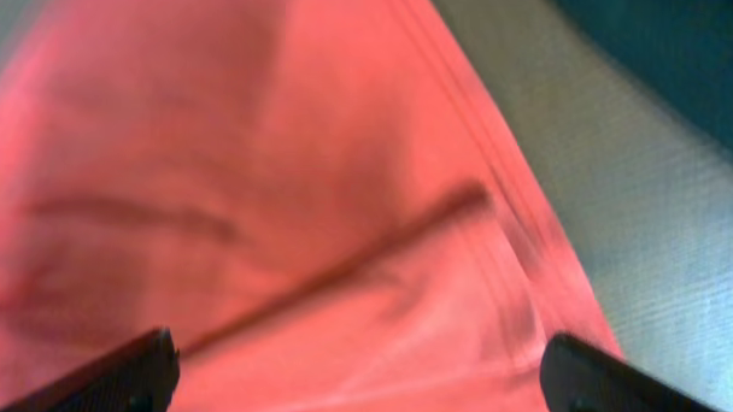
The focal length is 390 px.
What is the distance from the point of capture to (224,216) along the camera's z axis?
0.22 m

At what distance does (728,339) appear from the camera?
0.15 m

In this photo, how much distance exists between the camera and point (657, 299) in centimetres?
15.3

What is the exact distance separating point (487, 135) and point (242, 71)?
0.436ft

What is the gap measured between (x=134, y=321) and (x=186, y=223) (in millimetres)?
79

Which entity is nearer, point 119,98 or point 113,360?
point 113,360

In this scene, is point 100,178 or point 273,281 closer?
point 273,281

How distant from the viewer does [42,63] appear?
10.38 inches

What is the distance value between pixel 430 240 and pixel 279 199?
8.3 centimetres

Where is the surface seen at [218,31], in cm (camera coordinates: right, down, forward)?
(-8.2, -9.7, 21.4)

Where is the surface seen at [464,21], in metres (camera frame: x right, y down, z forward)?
(0.043, -0.081, 0.171)

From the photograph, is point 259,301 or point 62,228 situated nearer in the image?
point 259,301

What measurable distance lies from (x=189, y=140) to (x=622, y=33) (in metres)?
0.22

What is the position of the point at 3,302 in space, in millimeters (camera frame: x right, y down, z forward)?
(-279, 75, 293)

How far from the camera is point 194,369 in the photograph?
0.23m

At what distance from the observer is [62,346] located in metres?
0.27

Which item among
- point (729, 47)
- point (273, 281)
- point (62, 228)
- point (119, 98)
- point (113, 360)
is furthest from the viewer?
point (62, 228)

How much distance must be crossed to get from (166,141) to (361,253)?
0.14 meters

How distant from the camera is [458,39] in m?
0.17

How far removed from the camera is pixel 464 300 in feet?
0.58

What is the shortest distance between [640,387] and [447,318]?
117 mm

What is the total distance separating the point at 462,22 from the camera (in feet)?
0.56

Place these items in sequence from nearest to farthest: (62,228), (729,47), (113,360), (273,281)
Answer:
(113,360) < (729,47) < (273,281) < (62,228)
